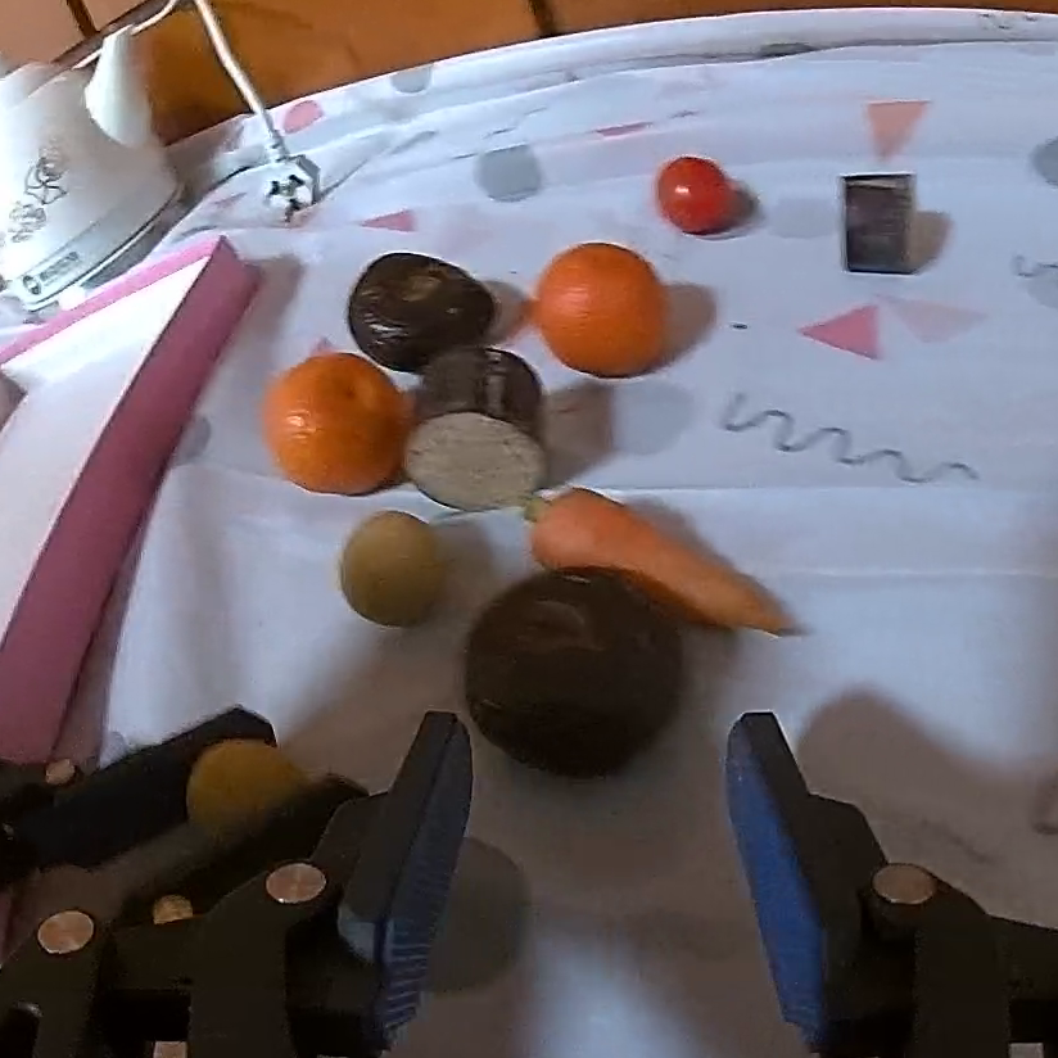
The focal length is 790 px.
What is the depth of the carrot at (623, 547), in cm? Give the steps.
Actual span ~ 5.7 cm
Edges: (526, 513), (775, 602)
Span in the image = sqrt((775 - 526)**2 + (602 - 513)**2) = 264 px
Distance = focal length * actual span / span in the image = 790 * 5.7 / 264 = 17.1 cm
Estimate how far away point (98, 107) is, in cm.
39.3
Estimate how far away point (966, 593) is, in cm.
15.5
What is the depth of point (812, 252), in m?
0.26
